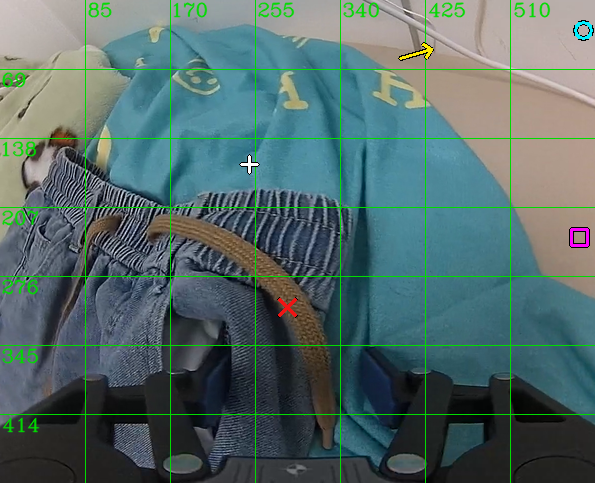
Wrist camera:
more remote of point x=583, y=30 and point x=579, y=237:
Point x=583, y=30
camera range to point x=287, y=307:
135 millimetres
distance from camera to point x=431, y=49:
311 millimetres
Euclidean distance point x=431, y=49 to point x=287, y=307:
300 millimetres
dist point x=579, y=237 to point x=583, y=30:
168 millimetres
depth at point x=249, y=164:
249 millimetres
